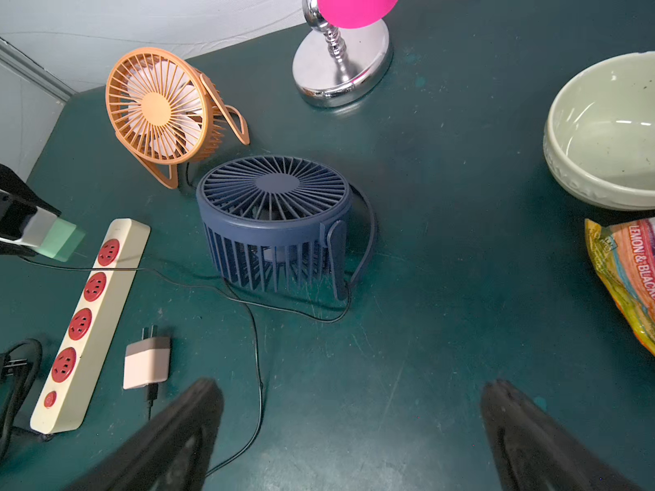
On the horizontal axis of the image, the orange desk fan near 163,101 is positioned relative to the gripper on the left.
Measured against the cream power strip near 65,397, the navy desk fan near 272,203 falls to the right in the image.
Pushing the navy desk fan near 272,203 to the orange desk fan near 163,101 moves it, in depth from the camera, farther
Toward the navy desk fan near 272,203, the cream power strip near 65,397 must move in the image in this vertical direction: up.
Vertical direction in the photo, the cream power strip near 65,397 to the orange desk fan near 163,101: up.
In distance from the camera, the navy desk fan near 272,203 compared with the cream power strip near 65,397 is closer.
